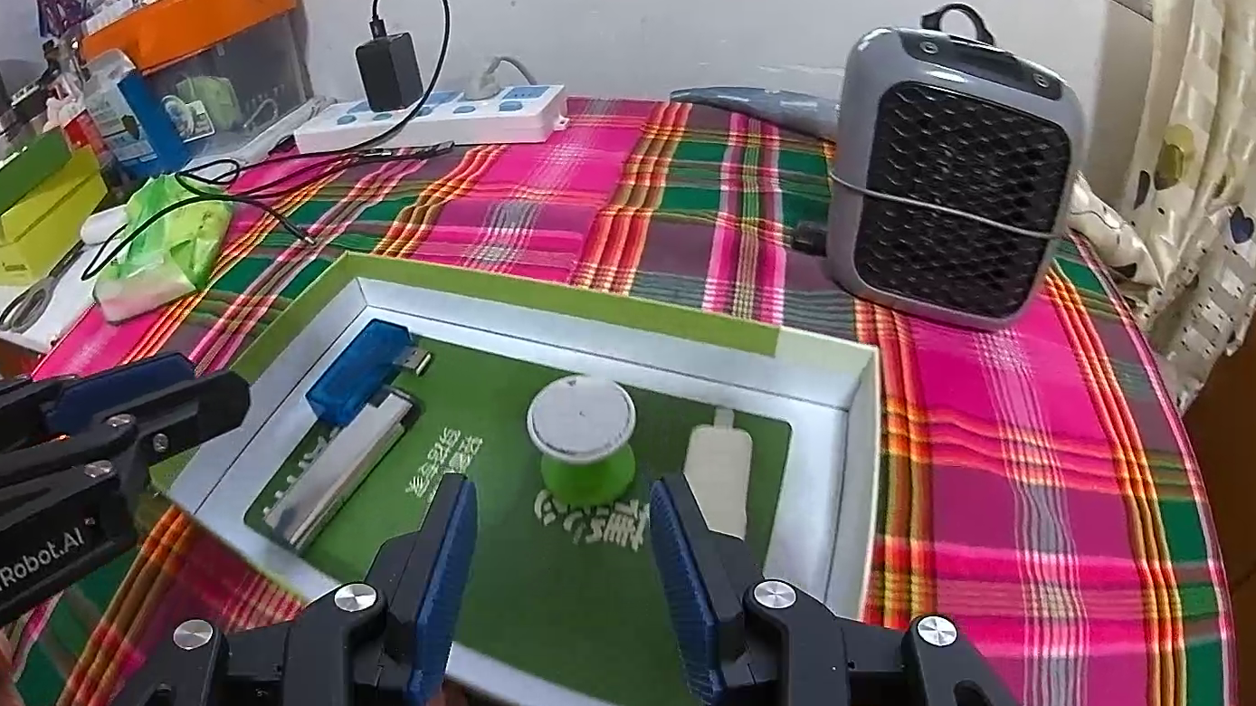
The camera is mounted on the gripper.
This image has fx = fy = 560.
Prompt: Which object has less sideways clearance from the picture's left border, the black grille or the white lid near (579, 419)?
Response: the white lid

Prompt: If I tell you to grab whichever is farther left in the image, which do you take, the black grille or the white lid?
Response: the white lid

